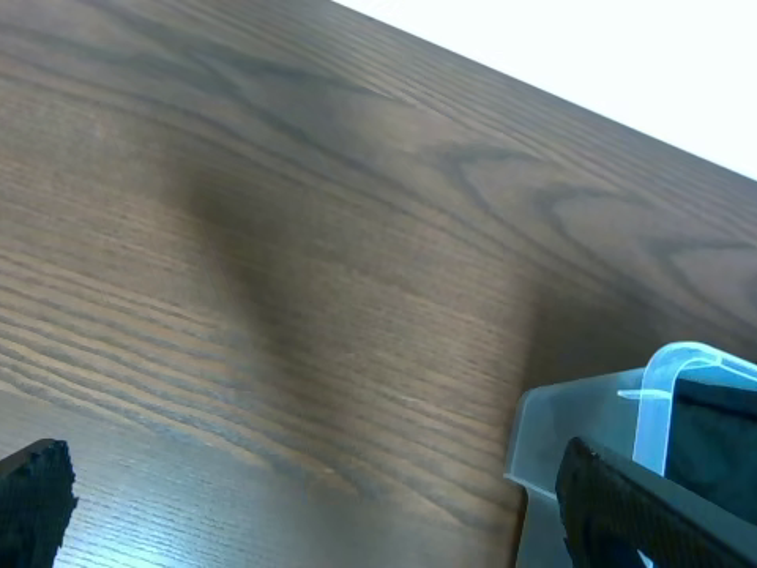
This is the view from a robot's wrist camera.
Tell me whether the container near <611, 409> sits left of the fingers.
nope
what's the forward distance to the container near <611, 409> from the fingertips along the gripper's pointing direction
~14.0 cm
